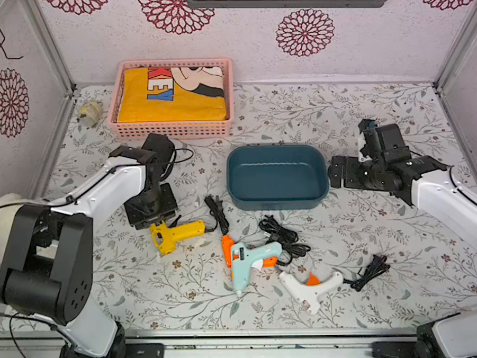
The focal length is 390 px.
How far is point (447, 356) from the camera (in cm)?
63.3
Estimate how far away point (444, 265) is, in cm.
88.0
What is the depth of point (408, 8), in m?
1.09
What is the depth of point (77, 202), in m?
0.51
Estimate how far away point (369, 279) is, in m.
0.85
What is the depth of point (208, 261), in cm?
89.1
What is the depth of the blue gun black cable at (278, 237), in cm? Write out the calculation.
Physical size ≈ 11.6 cm
Edges: (262, 217), (295, 257)
Size in the image = sqrt((295 - 262)^2 + (257 - 217)^2) = 52 px
Distance from the camera = focal length * physical size / size in the image = 390 * 11.6 / 52 = 87.0 cm
